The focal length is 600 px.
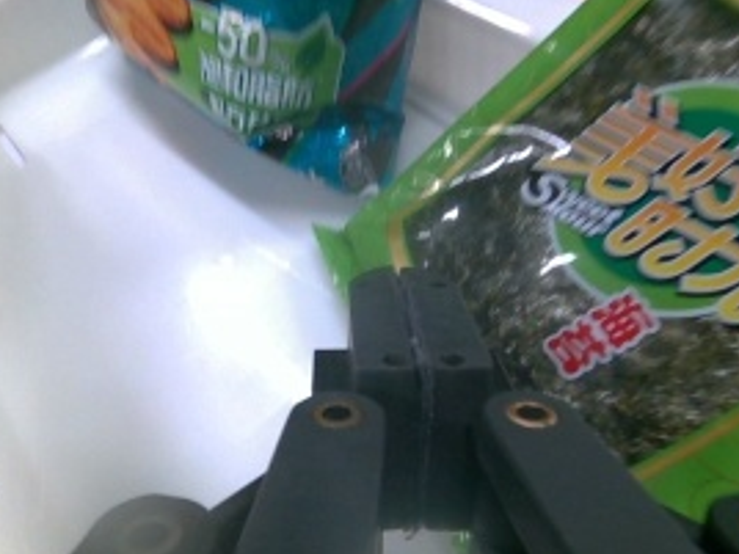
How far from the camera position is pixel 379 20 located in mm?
161

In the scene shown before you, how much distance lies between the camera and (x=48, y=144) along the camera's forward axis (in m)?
0.23

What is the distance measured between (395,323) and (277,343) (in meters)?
0.08

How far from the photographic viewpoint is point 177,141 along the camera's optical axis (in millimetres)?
218

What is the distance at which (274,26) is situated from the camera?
149 mm

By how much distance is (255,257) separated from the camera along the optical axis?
182 millimetres

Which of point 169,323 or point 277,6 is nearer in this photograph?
point 277,6

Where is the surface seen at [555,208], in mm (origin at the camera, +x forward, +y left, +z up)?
(136, -42, 15)

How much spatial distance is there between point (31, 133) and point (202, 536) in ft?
0.76

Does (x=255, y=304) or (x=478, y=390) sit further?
(x=255, y=304)

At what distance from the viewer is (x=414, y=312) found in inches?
3.57

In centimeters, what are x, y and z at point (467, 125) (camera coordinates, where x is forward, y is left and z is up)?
(15.0, -2.4, 3.8)

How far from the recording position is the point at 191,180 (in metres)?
0.20

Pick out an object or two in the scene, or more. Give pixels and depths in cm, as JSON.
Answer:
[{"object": "chips bag", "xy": [268, 45], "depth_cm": 15.3}]

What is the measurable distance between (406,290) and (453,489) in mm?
31

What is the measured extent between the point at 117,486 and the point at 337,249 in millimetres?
84

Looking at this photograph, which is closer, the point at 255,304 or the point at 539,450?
the point at 539,450

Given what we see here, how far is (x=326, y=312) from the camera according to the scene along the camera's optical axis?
168 millimetres
